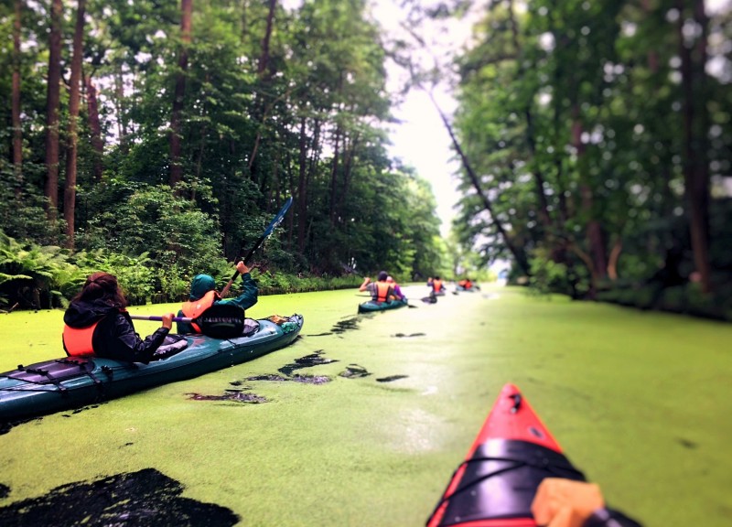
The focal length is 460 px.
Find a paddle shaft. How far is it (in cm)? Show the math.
Position in the image: (259, 242)
Endpoints: (220, 295), (291, 196)
Size in pixels = sqrt((291 - 220)^2 + (295 - 196)^2) = 122 px
True size ≈ 128.2 cm
Distance = focal length * true size / size in pixels = 460 * 128.2 / 122 = 483.4 cm
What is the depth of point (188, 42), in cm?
550.4
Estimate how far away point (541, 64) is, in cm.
200.2
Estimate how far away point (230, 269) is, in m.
5.187
